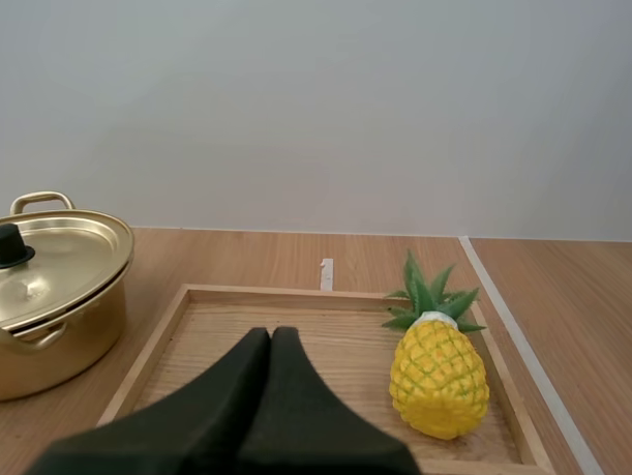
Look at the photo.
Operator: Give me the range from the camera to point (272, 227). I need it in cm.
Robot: The camera sees point (272, 227) at a depth of 49.7 centimetres.
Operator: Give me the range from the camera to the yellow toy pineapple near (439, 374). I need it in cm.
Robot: The camera sees the yellow toy pineapple near (439, 374) at a depth of 22.1 centimetres.
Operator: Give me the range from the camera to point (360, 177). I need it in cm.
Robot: The camera sees point (360, 177) at a depth of 45.7 centimetres.
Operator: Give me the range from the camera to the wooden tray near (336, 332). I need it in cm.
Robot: The camera sees the wooden tray near (336, 332) at a depth of 33.0 centimetres.
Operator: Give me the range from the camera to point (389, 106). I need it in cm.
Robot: The camera sees point (389, 106) at a depth of 41.5 centimetres.
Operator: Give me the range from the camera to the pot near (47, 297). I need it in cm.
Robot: The camera sees the pot near (47, 297) at a depth of 26.8 centimetres.
